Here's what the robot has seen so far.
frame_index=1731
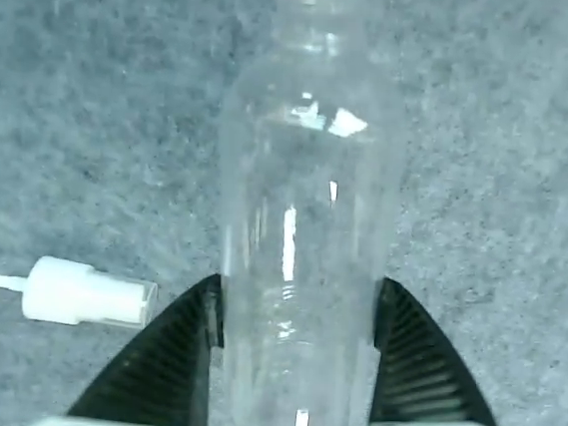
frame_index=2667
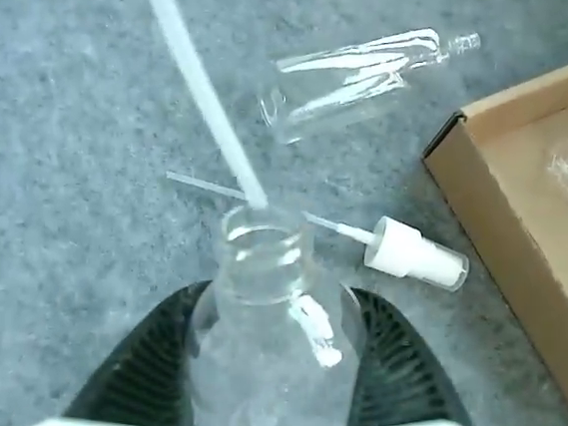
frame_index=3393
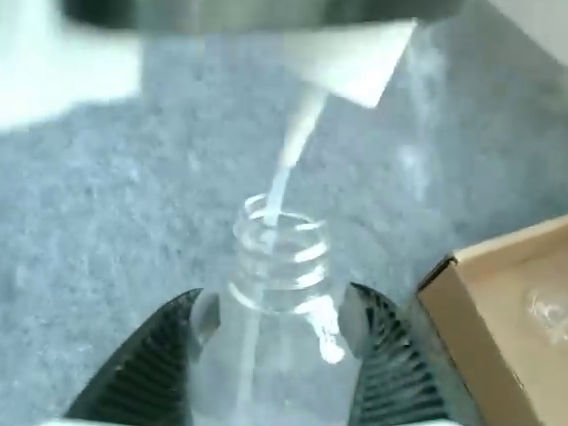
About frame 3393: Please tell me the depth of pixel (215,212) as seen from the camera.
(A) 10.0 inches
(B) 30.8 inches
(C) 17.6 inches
A
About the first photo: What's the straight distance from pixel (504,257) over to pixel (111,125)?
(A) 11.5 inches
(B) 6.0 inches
B
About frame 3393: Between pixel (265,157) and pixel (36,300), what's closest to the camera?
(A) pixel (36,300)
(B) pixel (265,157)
A
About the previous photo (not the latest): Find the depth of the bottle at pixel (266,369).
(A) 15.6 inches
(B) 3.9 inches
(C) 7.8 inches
B
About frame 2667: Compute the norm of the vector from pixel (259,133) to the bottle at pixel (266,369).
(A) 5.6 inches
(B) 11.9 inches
A
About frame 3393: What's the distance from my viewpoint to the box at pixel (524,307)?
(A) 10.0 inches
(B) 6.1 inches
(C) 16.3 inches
A
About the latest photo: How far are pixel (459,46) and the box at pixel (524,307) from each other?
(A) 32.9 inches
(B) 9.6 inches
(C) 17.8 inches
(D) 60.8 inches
B
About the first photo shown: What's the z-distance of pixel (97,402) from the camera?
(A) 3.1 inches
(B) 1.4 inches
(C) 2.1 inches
A
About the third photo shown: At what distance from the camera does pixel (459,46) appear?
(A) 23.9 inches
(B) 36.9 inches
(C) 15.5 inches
C
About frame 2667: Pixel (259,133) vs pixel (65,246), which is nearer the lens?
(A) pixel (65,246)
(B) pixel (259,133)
A
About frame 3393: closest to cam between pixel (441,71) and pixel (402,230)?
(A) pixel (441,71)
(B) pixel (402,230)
B
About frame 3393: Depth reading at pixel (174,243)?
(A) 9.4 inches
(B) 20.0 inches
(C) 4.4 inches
A
